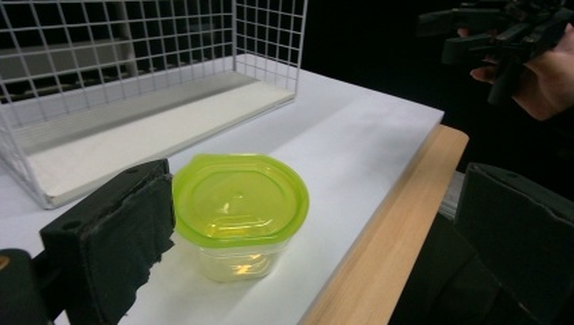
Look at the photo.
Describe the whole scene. A clear plastic tub with a green lid sits on a white tabletop with a light wooden edge, between the dark jaws of a gripper. Behind it is a white wire rack with a pale flat base. At the upper right, a hand is beside another dark device, against a dark background.
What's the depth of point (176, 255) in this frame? Approximately 24.0 centimeters.
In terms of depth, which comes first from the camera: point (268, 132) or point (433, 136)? Point (268, 132).
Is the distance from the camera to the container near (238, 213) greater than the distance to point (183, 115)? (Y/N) N.
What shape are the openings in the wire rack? The openings are roughly square.
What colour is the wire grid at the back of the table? White
